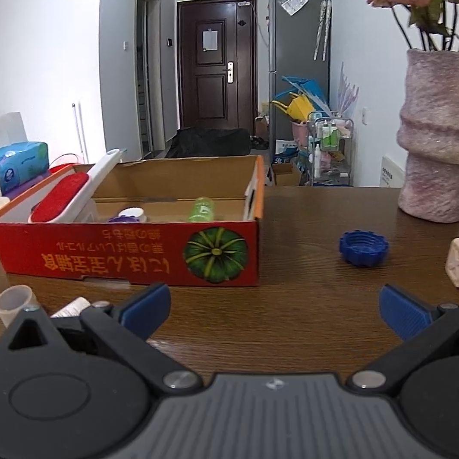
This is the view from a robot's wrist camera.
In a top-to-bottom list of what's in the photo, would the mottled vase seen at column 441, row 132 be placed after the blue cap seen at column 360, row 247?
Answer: no
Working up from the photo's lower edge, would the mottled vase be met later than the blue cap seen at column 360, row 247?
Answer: yes
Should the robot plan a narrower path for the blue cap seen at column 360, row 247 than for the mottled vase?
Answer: yes
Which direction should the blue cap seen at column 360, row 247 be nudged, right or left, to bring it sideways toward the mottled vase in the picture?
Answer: right
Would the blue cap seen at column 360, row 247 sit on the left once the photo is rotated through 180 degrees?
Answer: yes
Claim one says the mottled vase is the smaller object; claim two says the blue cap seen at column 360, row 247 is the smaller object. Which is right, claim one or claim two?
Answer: claim two
